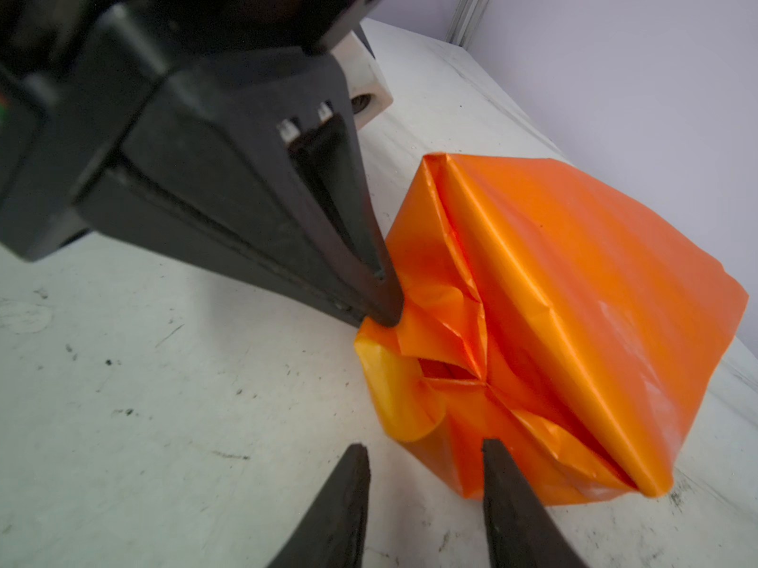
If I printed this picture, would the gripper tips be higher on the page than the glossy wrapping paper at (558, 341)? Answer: no
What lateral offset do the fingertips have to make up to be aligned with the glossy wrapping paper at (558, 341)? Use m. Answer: right: 0.040
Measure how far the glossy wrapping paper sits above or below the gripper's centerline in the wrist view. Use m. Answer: up: 0.030
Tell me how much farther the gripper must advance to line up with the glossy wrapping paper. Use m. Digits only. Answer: 0.014
